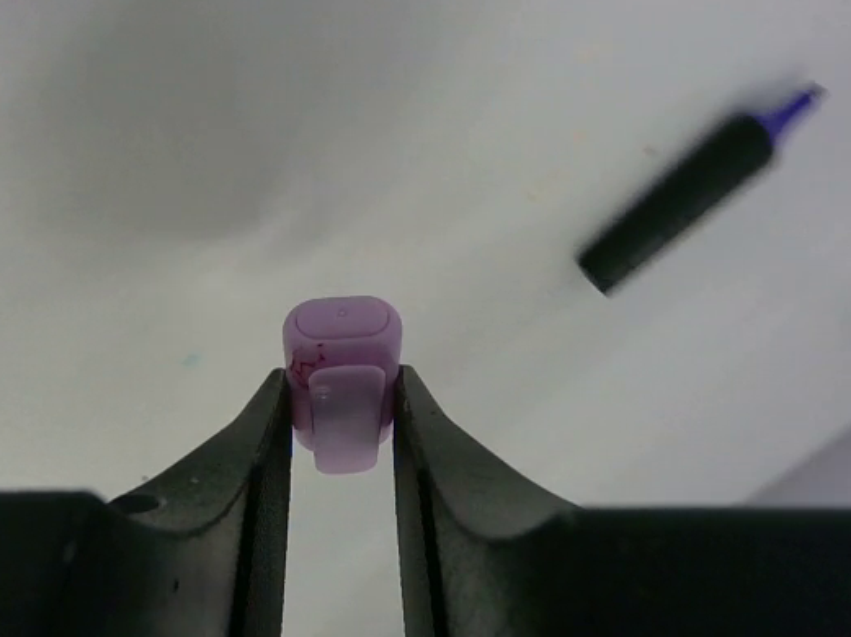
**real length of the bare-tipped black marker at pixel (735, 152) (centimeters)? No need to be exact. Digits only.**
10

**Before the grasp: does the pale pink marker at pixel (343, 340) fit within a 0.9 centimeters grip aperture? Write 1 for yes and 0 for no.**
0

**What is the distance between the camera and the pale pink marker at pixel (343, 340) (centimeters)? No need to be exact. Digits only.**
13

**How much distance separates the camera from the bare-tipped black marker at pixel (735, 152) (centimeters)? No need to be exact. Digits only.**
21

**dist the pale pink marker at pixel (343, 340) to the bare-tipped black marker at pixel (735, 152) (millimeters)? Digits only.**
168

